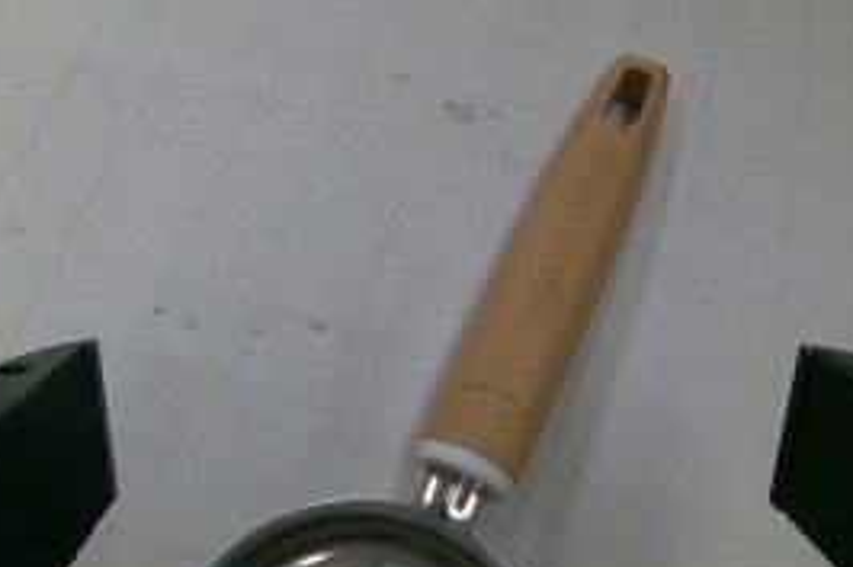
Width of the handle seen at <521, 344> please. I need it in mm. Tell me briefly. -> The width of the handle seen at <521, 344> is 22 mm.
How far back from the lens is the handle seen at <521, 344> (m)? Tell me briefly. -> Measured from the camera, the handle seen at <521, 344> is 0.141 m away.
